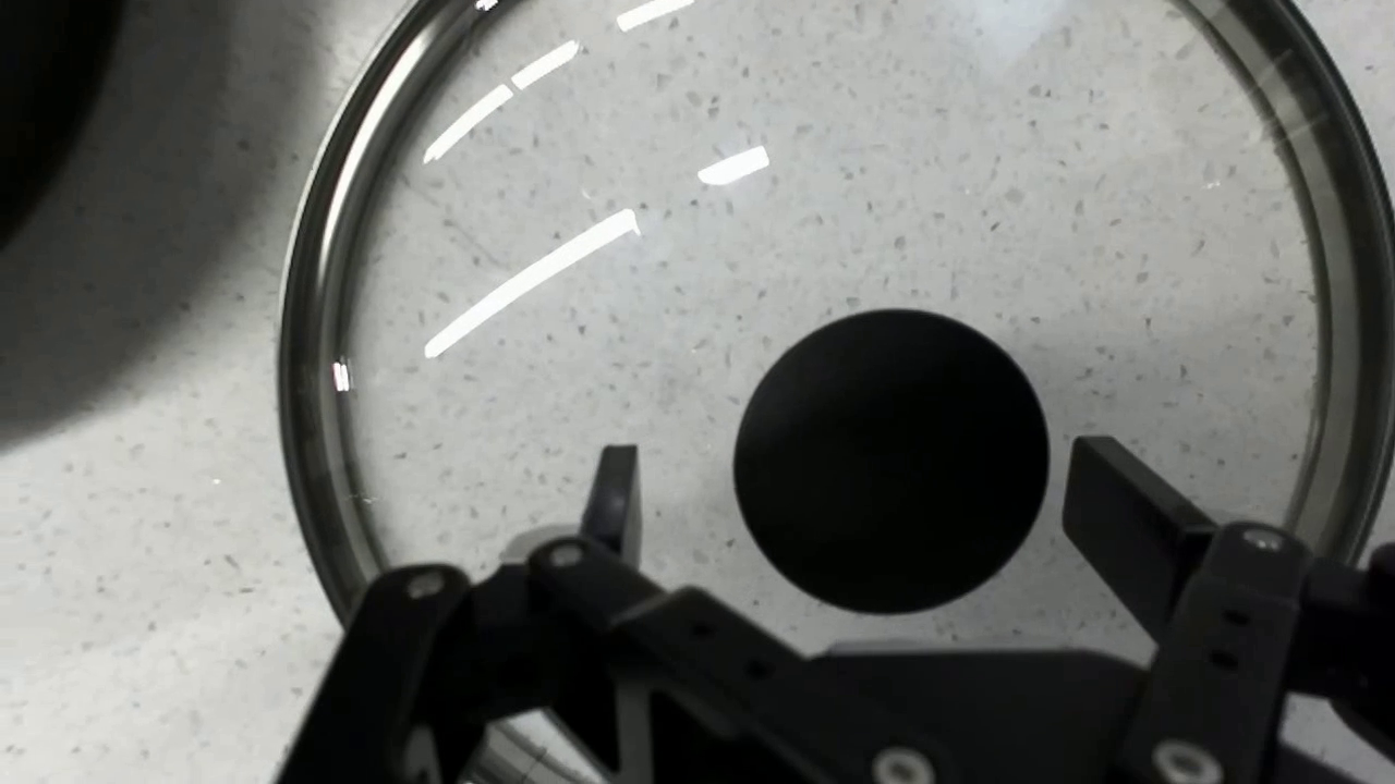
Q1. What's the actual width across the round knob, in centimeters? Digits only.
A1. 5.9

Q2. What's the camera's distance to the round knob, in centimeters? Digits only.
A2. 15.2

